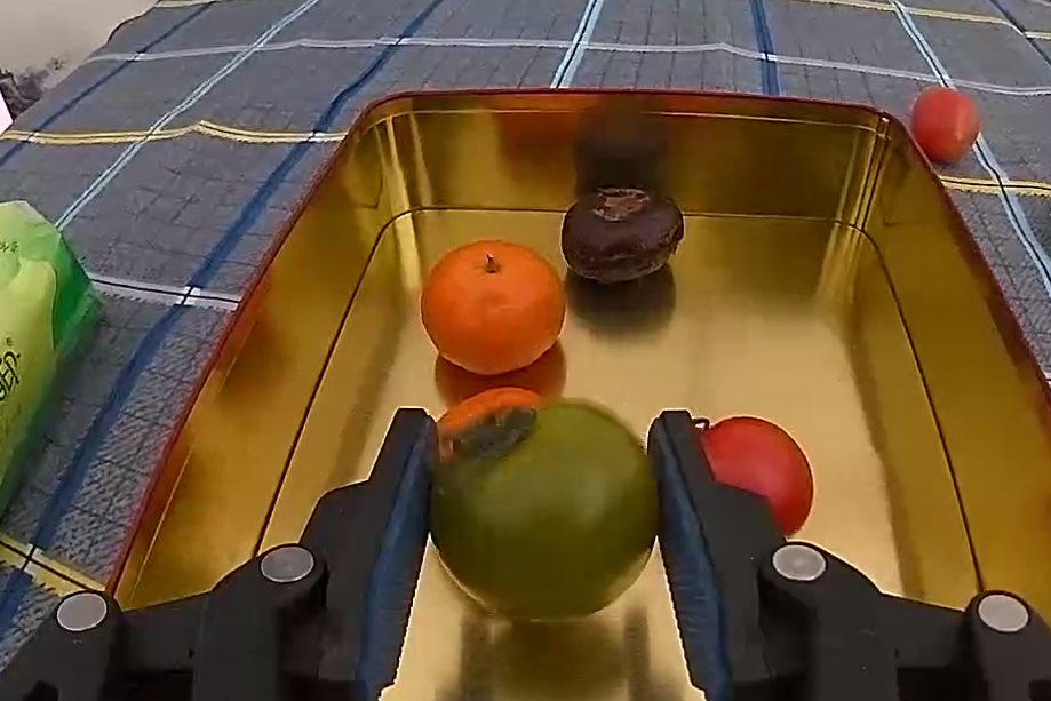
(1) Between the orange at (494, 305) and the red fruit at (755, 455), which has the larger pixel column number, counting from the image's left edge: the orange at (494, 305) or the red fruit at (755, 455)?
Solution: the red fruit
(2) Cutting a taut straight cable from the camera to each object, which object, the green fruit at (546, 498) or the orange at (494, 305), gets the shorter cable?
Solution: the green fruit
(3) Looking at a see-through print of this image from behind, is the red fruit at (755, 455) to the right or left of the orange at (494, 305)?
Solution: left
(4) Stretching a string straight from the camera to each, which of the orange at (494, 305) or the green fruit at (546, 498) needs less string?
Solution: the green fruit
